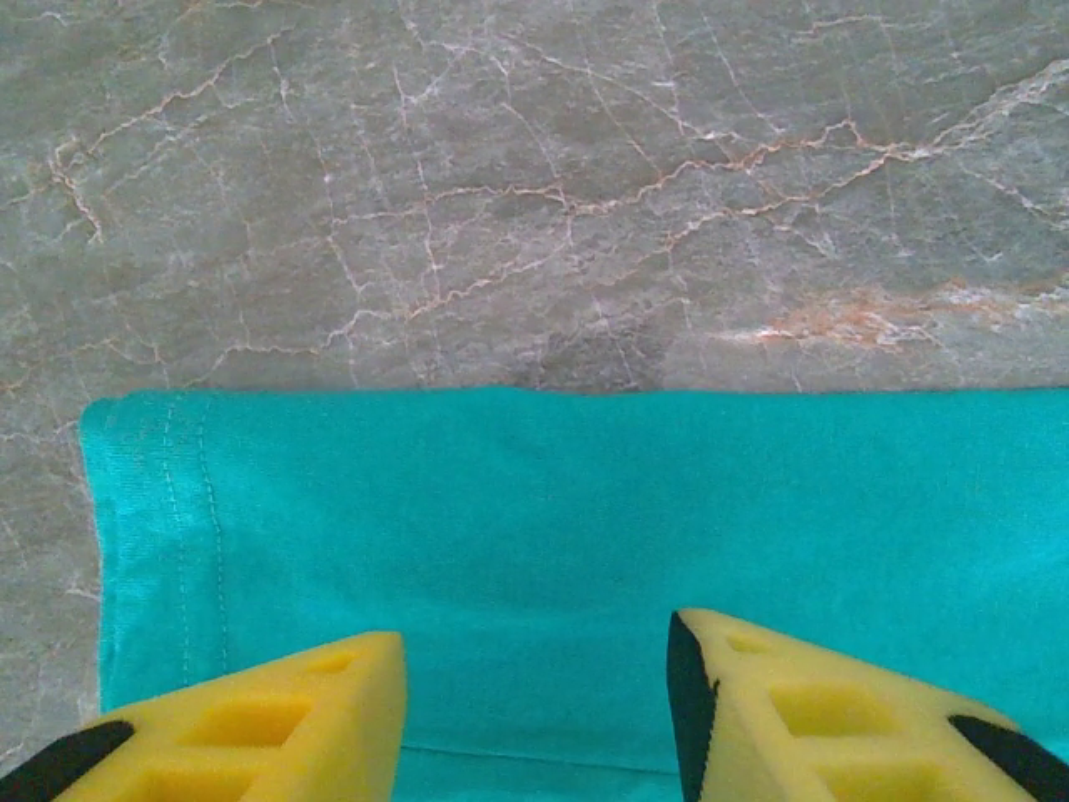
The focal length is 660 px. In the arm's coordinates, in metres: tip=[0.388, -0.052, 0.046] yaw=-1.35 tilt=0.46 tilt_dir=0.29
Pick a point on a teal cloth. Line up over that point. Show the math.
Teal cloth: pixel (552, 518)
Where the gripper would land: (540, 598)
Error right in the picture ≈ 0.002 m
Error up in the picture ≈ 0.014 m
Picture right, in the arm's axes = (cos(yaw), sin(yaw)) = (cos(-1.35), sin(-1.35)) = (0.219, -0.976)
Picture up, in the arm's axes = (-sin(yaw), cos(yaw)) = (0.976, 0.219)
Move = error right · picture right + error up · picture up = 0.002 · (0.219, -0.976) + 0.014 · (0.976, 0.219) = (0.014, 0.001) m
Goal = tip + move = (0.388, -0.052) + (0.014, 0.001) = (0.402, -0.051) m
Length of the move = √(0.014² + 0.001²) = 0.014 m
Lined up already (within 0.02 m)? 0.014 < 0.02, so yes
